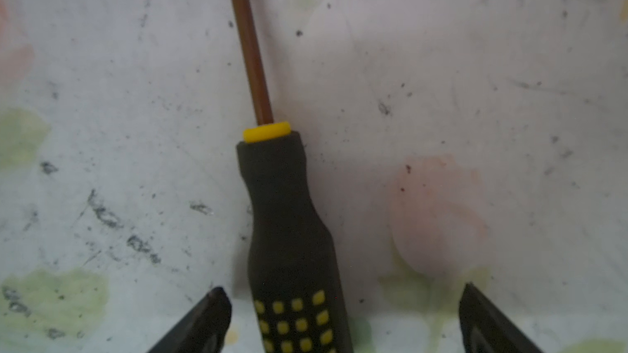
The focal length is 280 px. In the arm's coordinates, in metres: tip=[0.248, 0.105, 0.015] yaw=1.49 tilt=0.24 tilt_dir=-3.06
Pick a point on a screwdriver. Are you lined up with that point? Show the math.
Screwdriver: at (294, 272)
Where the gripper would land: (340, 299)
Gap right in the picture ≈ -0.013 m
Gap up in the picture ≈ 0.019 m
Picture right, in the arm's axes = (cos(yaw), sin(yaw)) = (cos(1.49), sin(1.49)) = (0.081, 0.997)
Picture up, in the arm's axes = (-sin(yaw), cos(yaw)) = (-0.997, 0.081)
Move = gap right · picture right + gap up · picture up = -0.013 · (0.081, 0.997) + 0.019 · (-0.997, 0.081) = (-0.020, -0.011) m
Goal = tip + move = (0.248, 0.105) + (-0.020, -0.011) = (0.228, 0.094) m
Length of the move = √((-0.020)² + (-0.011)²) = 0.023 m
Lined up (within 0.02 m)? 0.023 ≥ 0.02, so no
